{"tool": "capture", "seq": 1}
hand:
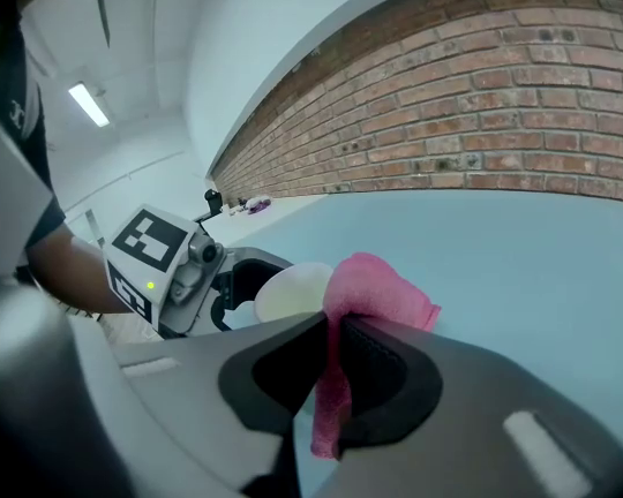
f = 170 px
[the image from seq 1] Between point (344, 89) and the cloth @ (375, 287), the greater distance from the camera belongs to point (344, 89).
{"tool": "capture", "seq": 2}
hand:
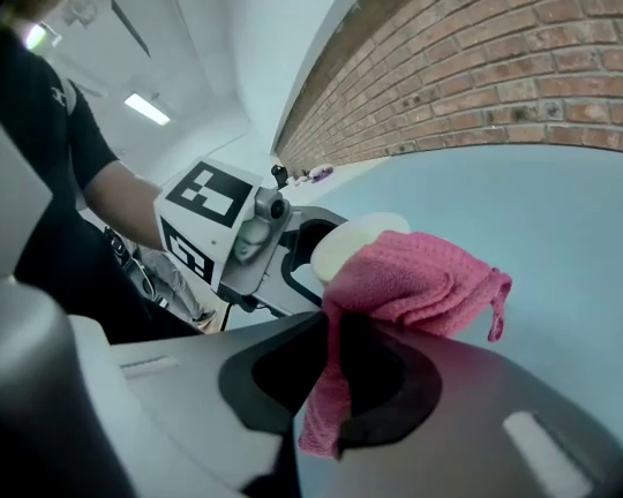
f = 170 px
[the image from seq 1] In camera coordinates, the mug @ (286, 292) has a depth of 165 mm.
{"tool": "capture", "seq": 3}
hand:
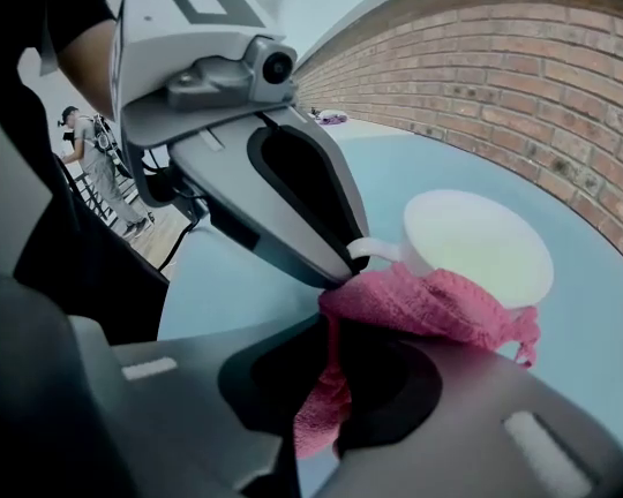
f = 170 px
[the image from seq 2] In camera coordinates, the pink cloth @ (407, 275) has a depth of 79 mm.
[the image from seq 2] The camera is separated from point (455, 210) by 215 mm.
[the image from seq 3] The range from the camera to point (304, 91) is 2013 mm.
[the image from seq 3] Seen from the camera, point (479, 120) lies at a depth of 304 mm.
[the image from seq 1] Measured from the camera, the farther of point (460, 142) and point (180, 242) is point (460, 142).
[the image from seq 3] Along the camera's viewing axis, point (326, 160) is 93 mm out.
